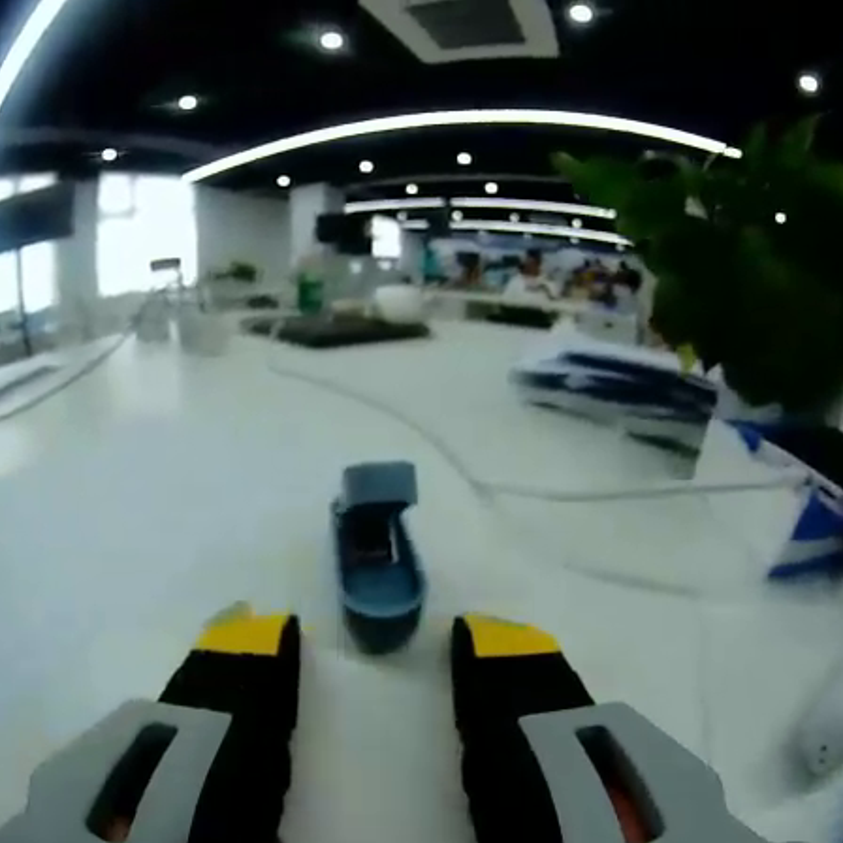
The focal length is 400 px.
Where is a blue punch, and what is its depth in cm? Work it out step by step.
Location: (377, 554)
Edge pixels: (337, 561), (414, 555)
Size in the image = √((414 - 337)² + (561 - 555)²) = 77 px
Physical size ≈ 2.5 cm
Depth = focal length · physical size / size in the image = 400 · 2.5 / 77 = 13.0 cm
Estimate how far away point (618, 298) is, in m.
3.52
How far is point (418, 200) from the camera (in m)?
4.96
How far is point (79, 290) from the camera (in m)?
3.35
